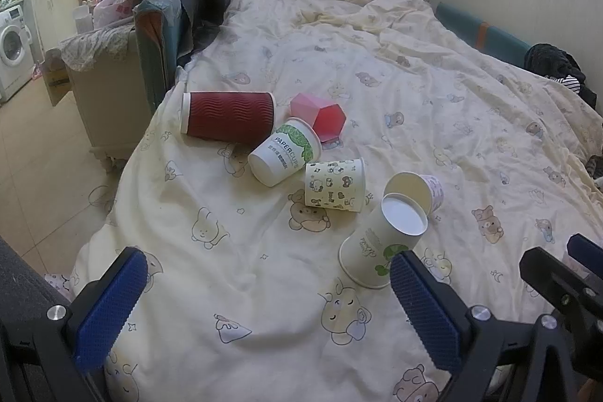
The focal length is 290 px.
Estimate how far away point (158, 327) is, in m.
0.187
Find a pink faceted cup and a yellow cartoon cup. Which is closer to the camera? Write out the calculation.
Pink faceted cup: at (320, 117), depth: about 44.8 cm
Yellow cartoon cup: at (334, 185), depth: about 32.6 cm
Compare the depths: 32.6 < 44.8
Answer: yellow cartoon cup
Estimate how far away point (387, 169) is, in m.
0.425
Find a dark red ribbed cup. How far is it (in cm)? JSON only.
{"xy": [227, 115], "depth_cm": 38.5}
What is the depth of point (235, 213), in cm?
34.2
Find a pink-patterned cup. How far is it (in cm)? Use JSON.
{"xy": [420, 192], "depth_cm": 31.2}
